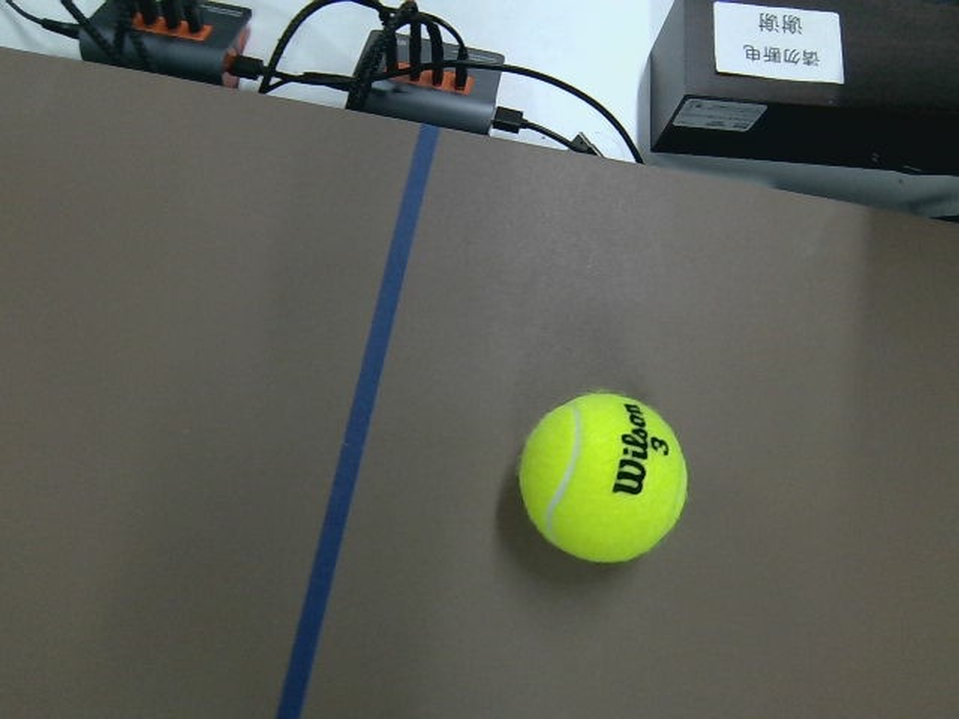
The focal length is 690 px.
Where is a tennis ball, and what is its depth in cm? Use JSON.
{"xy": [601, 465], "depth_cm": 26.3}
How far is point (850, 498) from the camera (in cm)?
33.0
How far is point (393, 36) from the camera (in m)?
0.42
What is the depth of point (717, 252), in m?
0.35
